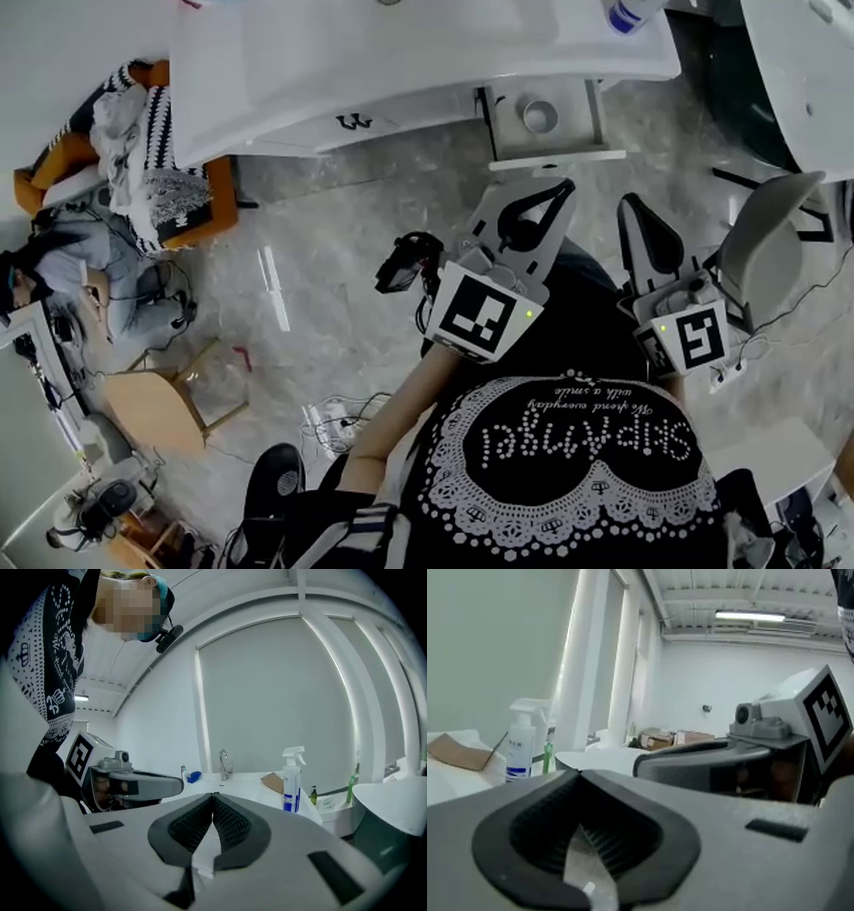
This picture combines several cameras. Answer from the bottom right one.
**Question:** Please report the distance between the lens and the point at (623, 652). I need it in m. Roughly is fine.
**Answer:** 2.32 m.

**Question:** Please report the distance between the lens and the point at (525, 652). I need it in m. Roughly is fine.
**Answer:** 0.89 m.

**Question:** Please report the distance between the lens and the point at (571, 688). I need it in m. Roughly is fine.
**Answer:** 1.34 m.

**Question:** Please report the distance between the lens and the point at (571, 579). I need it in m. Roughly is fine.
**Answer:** 1.05 m.

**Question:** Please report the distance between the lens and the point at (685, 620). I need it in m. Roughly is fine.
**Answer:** 3.55 m.

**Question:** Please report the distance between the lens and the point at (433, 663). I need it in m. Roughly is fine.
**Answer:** 0.41 m.

